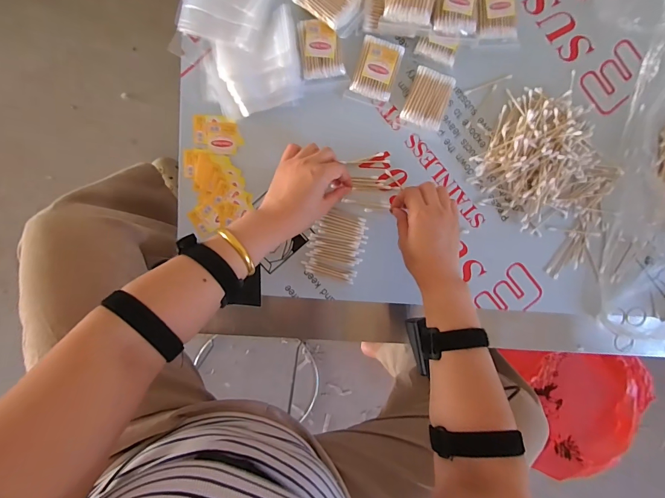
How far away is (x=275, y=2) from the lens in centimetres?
47.6

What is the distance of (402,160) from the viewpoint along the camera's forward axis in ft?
1.677

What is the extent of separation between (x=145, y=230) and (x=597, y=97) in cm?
68.3

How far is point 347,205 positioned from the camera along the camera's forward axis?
19.98 inches

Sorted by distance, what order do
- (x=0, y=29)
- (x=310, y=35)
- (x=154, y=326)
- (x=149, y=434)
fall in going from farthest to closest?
(x=0, y=29) > (x=310, y=35) > (x=149, y=434) > (x=154, y=326)

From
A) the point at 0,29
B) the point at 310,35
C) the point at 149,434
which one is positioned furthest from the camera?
the point at 0,29

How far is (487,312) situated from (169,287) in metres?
0.440

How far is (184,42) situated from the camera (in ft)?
1.575

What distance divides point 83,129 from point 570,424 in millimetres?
1436

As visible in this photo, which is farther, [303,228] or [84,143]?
[84,143]

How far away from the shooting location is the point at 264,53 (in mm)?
466

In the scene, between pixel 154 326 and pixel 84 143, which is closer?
pixel 154 326

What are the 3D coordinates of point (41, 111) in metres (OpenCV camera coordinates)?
(-0.724, -0.341, 0.890)

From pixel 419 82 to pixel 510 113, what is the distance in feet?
0.441

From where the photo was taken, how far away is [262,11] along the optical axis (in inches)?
18.47

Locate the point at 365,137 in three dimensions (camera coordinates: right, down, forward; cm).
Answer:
(4.6, -15.7, 50.4)

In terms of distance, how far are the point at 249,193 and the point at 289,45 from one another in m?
0.199

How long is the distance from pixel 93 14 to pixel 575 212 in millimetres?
1101

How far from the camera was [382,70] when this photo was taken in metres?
0.474

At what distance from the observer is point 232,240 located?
0.392 metres

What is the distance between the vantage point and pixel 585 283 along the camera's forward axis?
0.535 m

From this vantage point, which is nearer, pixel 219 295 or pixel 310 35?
pixel 219 295

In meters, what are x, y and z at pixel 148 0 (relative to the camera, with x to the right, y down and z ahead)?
(-0.434, -0.587, 0.843)
